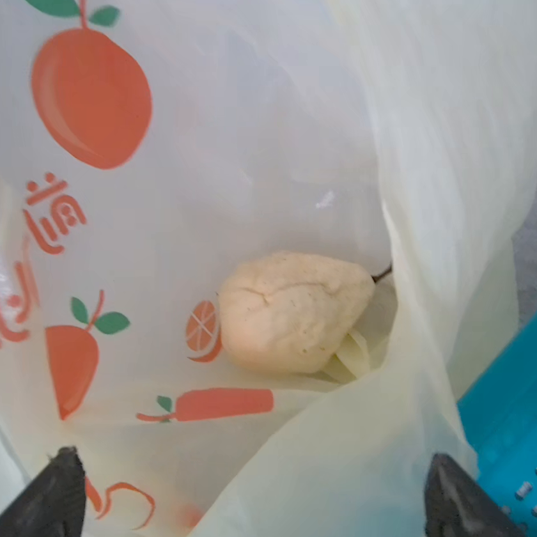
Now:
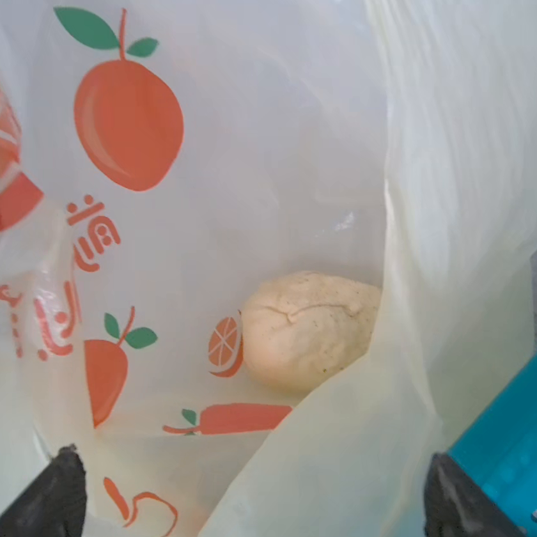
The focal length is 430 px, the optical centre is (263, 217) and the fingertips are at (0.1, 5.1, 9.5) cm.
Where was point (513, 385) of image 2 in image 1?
[497, 363]
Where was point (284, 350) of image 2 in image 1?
[262, 331]
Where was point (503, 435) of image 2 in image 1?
[487, 416]
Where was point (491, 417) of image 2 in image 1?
[474, 398]
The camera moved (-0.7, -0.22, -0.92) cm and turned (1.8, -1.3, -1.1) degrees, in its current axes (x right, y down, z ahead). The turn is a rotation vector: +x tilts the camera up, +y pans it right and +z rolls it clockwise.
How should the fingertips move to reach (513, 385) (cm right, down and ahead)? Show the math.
Same point in image 1: (497, 363)
Lens distortion: small
Corrected for the turn = (497, 363) rotated by (-1.8, 1.3, 1.1) degrees = (510, 385)
Disparity in x = 510 - 513 = -3 px, too small to triangulate
Estimated depth: about 15.3 cm
Right of the camera: about 8.9 cm
Down from the camera: about 5.5 cm
Offset = (right, down, depth) - fingertips = (8.9, 5.5, 15.3) - (0.1, 5.1, 9.5) = (8.8, 0.4, 5.8) cm
Between the fingers? no
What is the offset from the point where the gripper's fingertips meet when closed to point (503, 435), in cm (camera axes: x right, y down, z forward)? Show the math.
Same point in image 1: (487, 416)
Lens distortion: small
Corrected for the turn = (487, 416) rotated by (-1.8, 1.3, 1.1) degrees = (499, 440)
Disparity in y = 440 - 435 = 5 px, too small to triangulate
Estimated depth: about 14.9 cm
Right of the camera: about 8.3 cm
Down from the camera: about 7.0 cm
Offset = (right, down, depth) - fingertips = (8.3, 7.0, 14.9) - (0.1, 5.1, 9.5) = (8.2, 1.9, 5.4) cm
Between the fingers? no
